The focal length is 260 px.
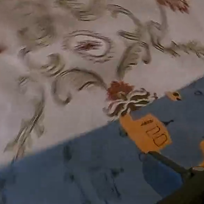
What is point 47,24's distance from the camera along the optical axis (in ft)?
1.22

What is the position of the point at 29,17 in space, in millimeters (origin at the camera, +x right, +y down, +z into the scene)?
(-108, -129, 368)

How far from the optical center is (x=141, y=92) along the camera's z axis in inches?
14.05

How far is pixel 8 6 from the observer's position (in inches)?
14.25

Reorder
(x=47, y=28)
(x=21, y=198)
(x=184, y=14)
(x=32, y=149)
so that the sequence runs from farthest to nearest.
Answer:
(x=184, y=14), (x=47, y=28), (x=32, y=149), (x=21, y=198)

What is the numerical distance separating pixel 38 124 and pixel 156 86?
0.560 ft

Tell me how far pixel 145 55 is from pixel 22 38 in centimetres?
18.5

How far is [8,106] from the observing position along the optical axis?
1.007 ft

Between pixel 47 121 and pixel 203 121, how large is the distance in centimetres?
19.7

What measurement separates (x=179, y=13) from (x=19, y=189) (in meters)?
0.37

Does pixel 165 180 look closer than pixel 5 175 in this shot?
Yes

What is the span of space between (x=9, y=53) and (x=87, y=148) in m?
0.17

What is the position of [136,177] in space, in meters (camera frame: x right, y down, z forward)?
(0.040, 0.083, 0.277)

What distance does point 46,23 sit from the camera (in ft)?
1.22

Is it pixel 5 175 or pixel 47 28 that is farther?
pixel 47 28

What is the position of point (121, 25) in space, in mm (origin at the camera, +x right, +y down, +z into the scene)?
(31, -116, 384)

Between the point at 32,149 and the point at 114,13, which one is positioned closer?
the point at 32,149

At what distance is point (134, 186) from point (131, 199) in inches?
0.62

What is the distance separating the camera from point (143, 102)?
0.35 m

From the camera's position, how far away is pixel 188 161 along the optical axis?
0.933 feet

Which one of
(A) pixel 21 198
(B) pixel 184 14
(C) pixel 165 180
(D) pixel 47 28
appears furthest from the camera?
(B) pixel 184 14

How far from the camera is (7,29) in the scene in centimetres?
35.5

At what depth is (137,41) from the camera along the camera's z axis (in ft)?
1.24
